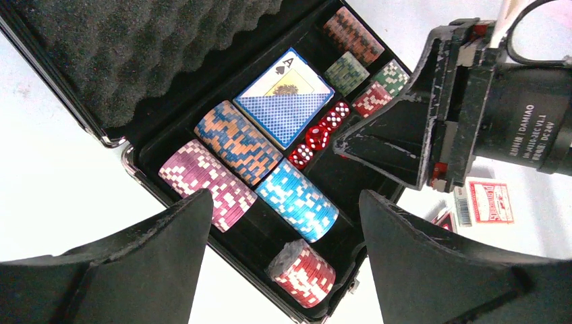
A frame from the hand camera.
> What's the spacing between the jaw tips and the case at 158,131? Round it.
13 centimetres
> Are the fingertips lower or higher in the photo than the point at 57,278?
higher
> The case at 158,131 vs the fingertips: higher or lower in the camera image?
higher
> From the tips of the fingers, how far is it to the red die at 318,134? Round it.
15 centimetres
